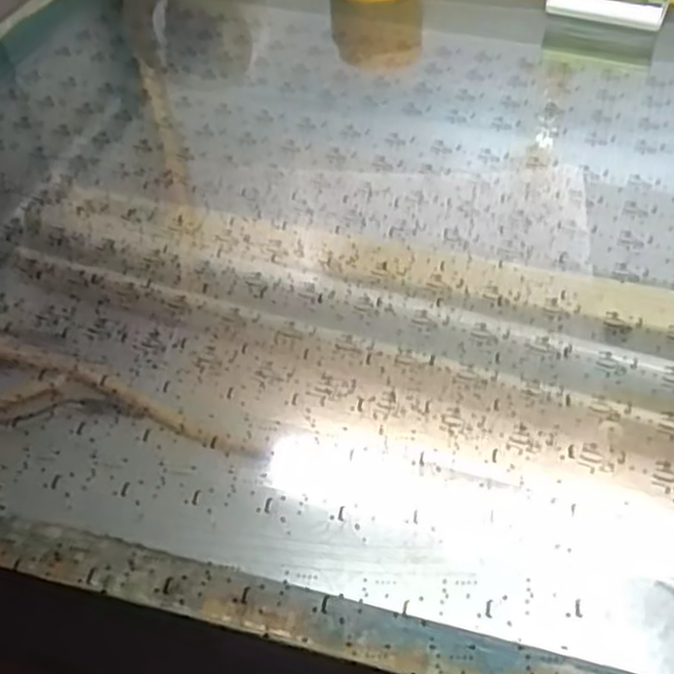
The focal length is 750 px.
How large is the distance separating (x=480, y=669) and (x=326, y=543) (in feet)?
0.276

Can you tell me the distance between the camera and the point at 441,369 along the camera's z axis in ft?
1.251

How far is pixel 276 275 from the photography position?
1.438 ft

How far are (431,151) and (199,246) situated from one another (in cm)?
17.4

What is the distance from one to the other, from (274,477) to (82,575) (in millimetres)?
90

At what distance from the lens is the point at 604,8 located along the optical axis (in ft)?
2.067

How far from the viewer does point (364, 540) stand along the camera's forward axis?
12.67 inches

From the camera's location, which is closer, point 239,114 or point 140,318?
point 140,318

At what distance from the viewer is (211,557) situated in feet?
1.069

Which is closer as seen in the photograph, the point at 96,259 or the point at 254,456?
the point at 254,456

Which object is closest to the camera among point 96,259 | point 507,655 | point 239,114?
point 507,655

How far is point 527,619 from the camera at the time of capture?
0.906 feet

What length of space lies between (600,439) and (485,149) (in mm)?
241

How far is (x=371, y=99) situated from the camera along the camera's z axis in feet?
1.843

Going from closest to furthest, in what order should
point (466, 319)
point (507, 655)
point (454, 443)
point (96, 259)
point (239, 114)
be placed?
point (507, 655)
point (454, 443)
point (466, 319)
point (96, 259)
point (239, 114)

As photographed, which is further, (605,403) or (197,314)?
(197,314)

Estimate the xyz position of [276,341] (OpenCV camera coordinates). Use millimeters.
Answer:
(-32, 3, 404)

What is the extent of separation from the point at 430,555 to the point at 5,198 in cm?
36.8

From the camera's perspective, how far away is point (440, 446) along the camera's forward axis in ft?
1.142

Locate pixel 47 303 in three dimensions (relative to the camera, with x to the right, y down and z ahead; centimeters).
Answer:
(-16.3, -1.9, 43.2)

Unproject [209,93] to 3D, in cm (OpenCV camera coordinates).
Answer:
(-9.7, -18.8, 57.7)

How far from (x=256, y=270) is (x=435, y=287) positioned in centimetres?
10.6

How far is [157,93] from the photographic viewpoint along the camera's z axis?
580 millimetres
